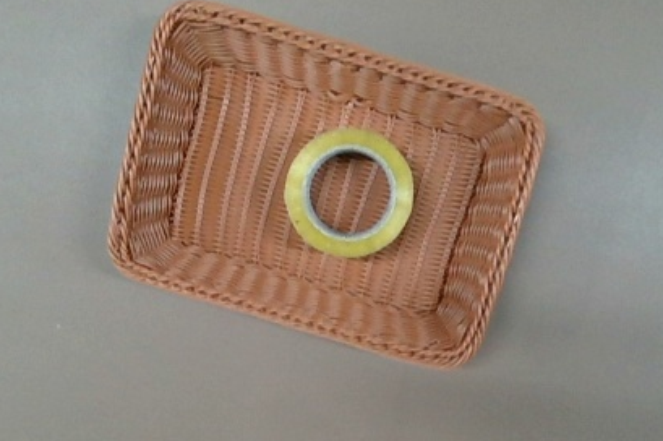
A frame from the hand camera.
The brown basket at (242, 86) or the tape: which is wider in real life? brown basket
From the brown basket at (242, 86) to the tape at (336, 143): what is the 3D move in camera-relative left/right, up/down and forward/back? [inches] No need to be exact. right: 3, down: 2 and back: 2
